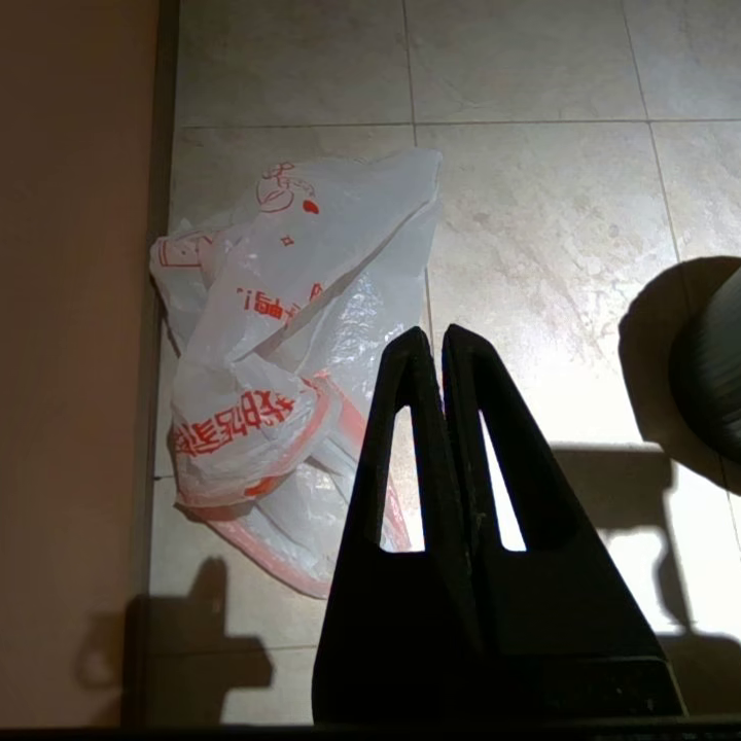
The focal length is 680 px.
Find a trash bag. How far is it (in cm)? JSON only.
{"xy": [291, 286], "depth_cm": 55.8}
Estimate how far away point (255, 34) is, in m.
0.990
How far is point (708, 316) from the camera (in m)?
0.741
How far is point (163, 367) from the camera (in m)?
0.772
